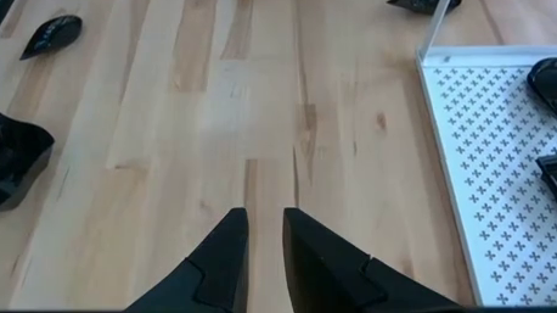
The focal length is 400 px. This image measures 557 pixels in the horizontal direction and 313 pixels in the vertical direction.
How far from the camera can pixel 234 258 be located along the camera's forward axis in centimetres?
7.5

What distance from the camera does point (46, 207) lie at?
0.327 meters

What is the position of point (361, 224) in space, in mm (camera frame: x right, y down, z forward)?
(66, 55, 327)

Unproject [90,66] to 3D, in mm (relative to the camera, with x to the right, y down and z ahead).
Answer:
(-211, -101, 425)

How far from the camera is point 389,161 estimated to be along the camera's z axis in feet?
1.187

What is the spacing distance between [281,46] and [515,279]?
304 mm

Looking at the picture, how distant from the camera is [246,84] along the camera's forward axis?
0.411 meters

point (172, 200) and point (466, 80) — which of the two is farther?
point (466, 80)

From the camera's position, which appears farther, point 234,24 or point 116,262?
point 234,24

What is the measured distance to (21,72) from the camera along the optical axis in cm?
41.9

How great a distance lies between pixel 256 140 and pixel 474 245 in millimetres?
197

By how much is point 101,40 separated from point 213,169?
231 mm

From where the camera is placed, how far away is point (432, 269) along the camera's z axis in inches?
12.11

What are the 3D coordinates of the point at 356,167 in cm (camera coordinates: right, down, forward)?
(6.7, 1.0, 35.7)

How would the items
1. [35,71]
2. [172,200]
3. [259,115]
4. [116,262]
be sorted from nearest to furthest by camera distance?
[116,262], [172,200], [259,115], [35,71]

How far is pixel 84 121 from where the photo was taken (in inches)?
15.01

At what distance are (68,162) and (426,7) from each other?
41.5 cm

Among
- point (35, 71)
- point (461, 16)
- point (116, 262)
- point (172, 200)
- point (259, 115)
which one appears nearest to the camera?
point (116, 262)

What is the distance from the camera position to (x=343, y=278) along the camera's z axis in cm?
6.9

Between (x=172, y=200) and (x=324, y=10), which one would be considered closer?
(x=172, y=200)

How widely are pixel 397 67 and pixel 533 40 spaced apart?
15.3 centimetres

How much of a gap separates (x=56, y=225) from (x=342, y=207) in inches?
9.53

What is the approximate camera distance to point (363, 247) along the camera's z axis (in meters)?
0.316
